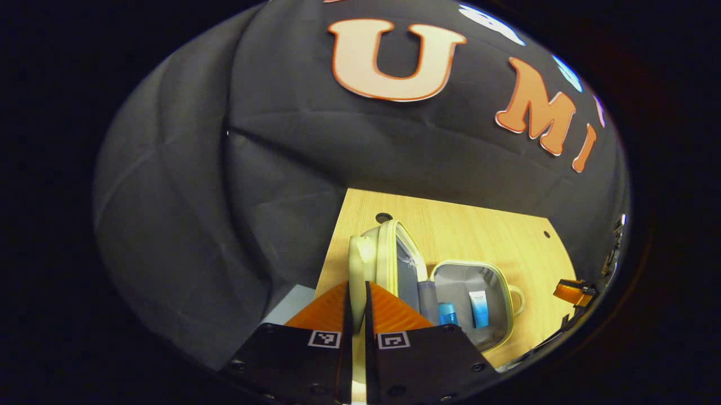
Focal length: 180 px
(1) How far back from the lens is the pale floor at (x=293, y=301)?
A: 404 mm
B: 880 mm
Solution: B: 880 mm
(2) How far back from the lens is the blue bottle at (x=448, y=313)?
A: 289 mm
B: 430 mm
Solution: A: 289 mm
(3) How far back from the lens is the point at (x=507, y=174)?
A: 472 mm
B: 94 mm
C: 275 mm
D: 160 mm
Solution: A: 472 mm
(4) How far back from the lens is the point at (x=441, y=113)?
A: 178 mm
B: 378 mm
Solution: B: 378 mm
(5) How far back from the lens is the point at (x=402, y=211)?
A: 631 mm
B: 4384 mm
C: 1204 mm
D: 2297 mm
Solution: A: 631 mm
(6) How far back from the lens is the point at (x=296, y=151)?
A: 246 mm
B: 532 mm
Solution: B: 532 mm
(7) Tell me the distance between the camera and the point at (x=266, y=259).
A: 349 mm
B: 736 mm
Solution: B: 736 mm
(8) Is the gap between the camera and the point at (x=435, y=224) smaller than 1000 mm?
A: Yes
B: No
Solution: A: Yes
